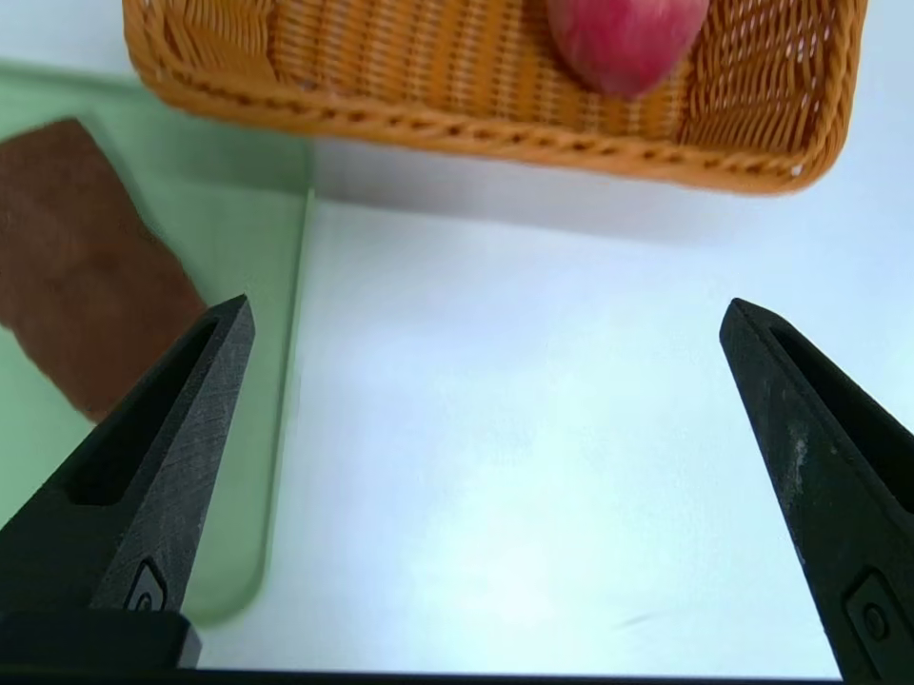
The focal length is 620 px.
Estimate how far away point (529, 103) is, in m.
0.33
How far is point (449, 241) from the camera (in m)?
0.33
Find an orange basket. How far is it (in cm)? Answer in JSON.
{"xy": [428, 74], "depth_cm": 32.5}
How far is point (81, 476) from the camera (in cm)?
7.7
